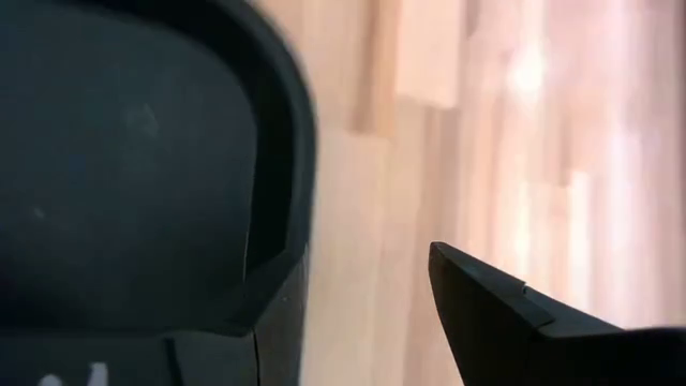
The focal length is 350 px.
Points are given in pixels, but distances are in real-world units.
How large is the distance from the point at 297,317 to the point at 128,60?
0.12 m

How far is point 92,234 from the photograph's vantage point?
12.4 cm

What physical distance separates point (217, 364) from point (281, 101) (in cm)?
12.0

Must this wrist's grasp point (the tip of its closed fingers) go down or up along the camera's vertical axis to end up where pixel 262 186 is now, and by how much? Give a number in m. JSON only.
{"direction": "up", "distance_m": 0.022}

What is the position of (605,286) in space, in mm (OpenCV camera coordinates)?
(183, 63, 236)

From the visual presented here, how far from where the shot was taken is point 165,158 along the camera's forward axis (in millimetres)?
134

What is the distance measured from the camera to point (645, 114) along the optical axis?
270 millimetres

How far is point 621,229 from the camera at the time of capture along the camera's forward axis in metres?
0.25

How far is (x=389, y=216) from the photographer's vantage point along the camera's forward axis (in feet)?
0.57

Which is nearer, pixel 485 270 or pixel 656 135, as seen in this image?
pixel 485 270

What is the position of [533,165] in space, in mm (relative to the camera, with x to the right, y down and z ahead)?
(122, -19, 217)

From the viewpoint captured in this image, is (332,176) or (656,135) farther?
(656,135)

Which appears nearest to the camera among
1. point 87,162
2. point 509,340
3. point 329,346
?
point 509,340

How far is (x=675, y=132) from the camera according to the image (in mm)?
284

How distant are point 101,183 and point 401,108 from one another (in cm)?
13.9

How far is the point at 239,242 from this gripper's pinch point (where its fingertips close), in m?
0.06

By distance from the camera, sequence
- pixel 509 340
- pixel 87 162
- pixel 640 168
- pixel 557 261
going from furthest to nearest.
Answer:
pixel 640 168
pixel 557 261
pixel 87 162
pixel 509 340

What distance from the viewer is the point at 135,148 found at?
0.429 ft

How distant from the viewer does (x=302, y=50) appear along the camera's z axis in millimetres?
163

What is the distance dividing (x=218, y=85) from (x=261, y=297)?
10.7cm

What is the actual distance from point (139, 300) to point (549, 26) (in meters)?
0.29

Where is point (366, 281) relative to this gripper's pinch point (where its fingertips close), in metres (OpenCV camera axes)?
(0.002, 0.023, 0.058)

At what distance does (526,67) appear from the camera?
22.1cm

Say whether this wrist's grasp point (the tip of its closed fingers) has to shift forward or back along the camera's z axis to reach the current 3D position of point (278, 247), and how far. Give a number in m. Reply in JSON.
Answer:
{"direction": "forward", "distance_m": 0.031}

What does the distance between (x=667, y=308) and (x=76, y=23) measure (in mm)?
403

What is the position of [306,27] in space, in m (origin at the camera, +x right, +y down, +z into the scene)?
(-0.017, -0.081, 0.165)
